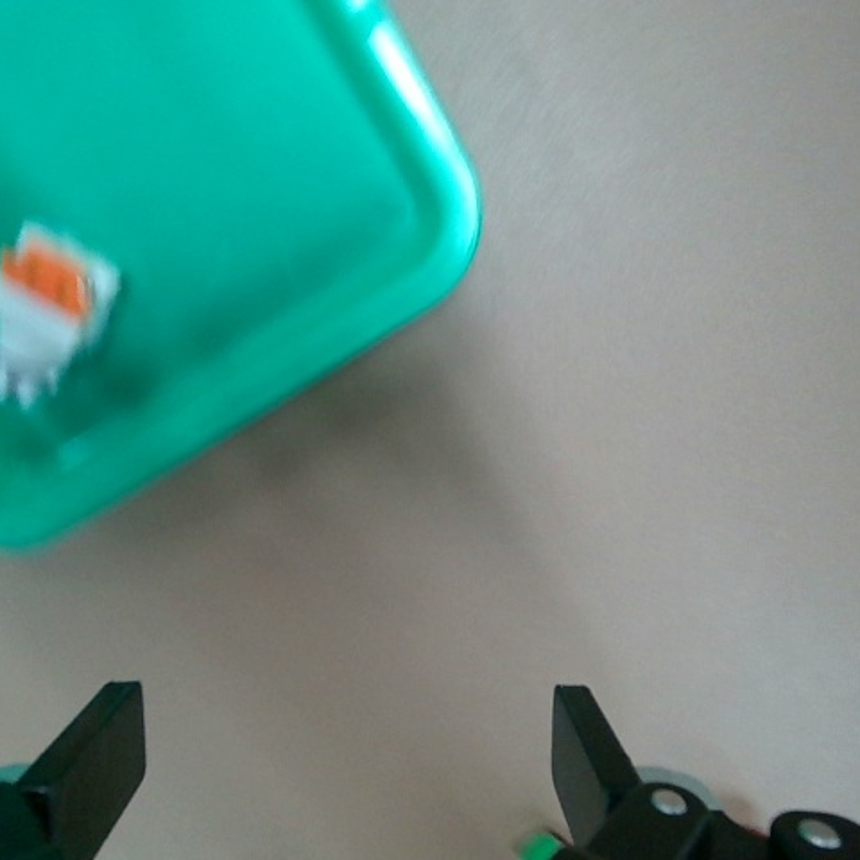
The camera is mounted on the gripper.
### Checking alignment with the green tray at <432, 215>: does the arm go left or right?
right

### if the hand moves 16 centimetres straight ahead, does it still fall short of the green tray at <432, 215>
no

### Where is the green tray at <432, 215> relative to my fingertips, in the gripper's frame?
right 2.5 centimetres, then up 13.8 centimetres, then forward 11.4 centimetres

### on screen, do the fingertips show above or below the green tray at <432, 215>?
below

